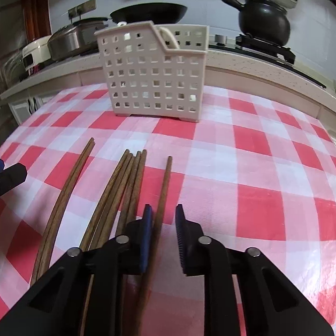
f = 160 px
<question>Does point (53, 188) fall at a range of less than 9.5 centimeters from the camera?</question>
<answer>nope</answer>
<question>What is the distance between the camera and the red-and-white checked tablecloth seen at (252, 181)? Use cm. Number only.</question>
<answer>15.5</answer>
<question>For this image, determine the depth of the cream perforated utensil holder seen at (154, 75). Use cm. Number only.</question>
<answer>18.4</answer>
<question>how far between the single chopstick seen at (164, 191) and the red-and-white checked tablecloth seen at (252, 181)
Use cm. Number only.</question>
<answer>9.6</answer>
<question>Is the camera more than 20 centimeters away from the single chopstick seen at (164, 191)?</question>
<answer>nope</answer>
<question>Tell me the distance between the camera and point (149, 133). Use cm. Number only.</question>
<answer>21.3</answer>
<question>For this photo, is point (73, 255) or point (106, 179) closer to the camera?</question>
<answer>point (73, 255)</answer>
